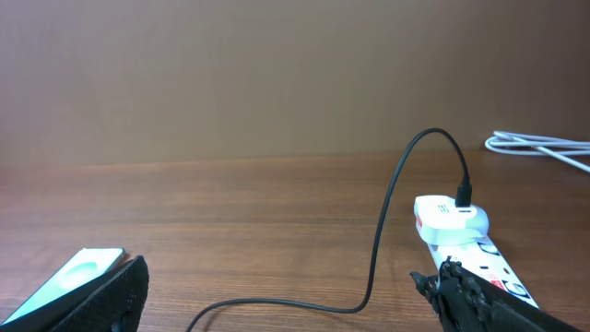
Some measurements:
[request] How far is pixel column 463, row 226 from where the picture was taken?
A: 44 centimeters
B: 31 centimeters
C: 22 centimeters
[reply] B
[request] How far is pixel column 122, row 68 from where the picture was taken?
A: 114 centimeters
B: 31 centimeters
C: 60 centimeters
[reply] C
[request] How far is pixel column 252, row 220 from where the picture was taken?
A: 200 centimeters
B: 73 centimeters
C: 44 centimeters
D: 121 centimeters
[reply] C
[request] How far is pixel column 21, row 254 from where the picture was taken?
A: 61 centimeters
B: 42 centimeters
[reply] B
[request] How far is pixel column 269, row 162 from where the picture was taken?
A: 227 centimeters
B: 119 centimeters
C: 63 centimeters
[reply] C
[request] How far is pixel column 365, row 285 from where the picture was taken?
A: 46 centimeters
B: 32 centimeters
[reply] B
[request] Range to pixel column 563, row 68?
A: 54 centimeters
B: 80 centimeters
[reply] A
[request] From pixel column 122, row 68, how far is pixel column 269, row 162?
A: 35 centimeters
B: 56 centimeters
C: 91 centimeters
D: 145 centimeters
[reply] A
